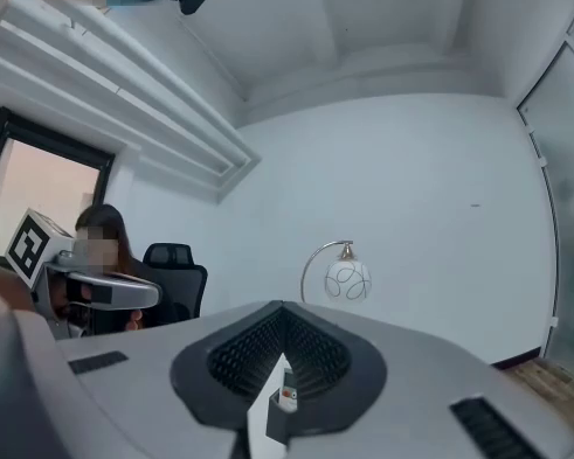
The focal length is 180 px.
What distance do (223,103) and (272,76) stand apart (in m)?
0.796

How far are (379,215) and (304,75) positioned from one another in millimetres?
1911

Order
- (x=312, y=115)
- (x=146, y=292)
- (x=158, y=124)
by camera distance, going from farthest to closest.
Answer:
(x=312, y=115), (x=158, y=124), (x=146, y=292)

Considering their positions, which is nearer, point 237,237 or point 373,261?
point 373,261

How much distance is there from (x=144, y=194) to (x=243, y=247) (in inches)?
37.09

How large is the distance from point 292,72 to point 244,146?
139.9 cm

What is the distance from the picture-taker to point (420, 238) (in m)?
1.092

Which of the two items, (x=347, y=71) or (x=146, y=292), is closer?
(x=146, y=292)

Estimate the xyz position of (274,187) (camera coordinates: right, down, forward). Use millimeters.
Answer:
(-116, -381, 1564)

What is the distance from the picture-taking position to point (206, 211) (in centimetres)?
166.1

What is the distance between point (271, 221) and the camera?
1532mm

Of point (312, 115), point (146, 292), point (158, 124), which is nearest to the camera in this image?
point (146, 292)

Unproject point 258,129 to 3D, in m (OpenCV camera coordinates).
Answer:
(-0.301, -1.085, 1.723)

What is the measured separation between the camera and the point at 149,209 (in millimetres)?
1124

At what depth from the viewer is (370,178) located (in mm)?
1267

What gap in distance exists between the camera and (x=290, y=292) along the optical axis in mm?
1399

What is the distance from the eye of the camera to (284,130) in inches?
63.02

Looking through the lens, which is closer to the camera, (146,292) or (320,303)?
(146,292)

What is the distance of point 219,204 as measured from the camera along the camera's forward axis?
1.789 m

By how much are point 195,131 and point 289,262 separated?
1.293m

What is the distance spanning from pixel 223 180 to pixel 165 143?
71.8 centimetres

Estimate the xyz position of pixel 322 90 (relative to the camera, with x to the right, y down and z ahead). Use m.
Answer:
(0.405, -1.556, 1.636)

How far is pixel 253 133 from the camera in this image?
1.744 m
